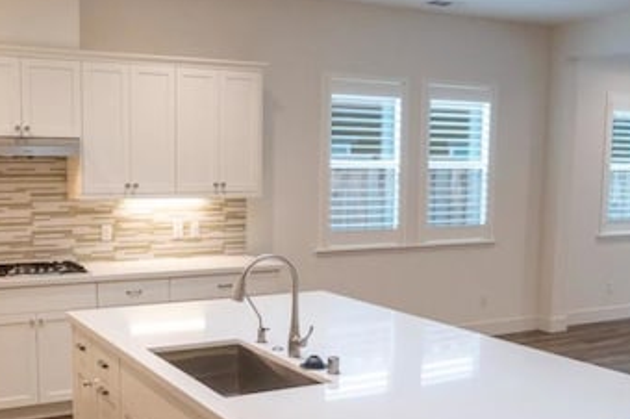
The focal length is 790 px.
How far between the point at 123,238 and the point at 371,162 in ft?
7.44

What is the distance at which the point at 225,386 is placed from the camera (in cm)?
314

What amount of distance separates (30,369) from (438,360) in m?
2.89

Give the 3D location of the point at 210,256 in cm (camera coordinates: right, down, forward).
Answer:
(-78, 35, 583)

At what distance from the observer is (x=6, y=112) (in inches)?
188

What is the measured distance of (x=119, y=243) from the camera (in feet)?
18.1

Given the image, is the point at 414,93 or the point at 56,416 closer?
the point at 56,416

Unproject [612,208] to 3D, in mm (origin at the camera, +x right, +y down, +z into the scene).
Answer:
(3047, 2, 8292)

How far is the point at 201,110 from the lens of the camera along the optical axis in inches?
215

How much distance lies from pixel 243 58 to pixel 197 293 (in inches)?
74.1

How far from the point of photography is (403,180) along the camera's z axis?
6.90 metres

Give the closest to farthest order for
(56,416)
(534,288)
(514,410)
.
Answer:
(514,410) → (56,416) → (534,288)

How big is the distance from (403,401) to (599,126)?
6.45 metres

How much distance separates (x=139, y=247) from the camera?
5.60 metres

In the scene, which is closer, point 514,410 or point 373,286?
point 514,410

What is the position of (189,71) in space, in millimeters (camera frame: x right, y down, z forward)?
(-857, -936, 5402)

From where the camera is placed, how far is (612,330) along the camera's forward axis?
781cm

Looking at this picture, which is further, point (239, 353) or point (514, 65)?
point (514, 65)

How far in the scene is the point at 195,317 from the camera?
3569 mm

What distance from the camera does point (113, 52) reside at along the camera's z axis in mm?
5260

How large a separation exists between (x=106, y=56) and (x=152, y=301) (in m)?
1.61

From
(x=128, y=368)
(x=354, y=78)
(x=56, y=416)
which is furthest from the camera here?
(x=354, y=78)

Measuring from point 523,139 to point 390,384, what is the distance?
5520 mm
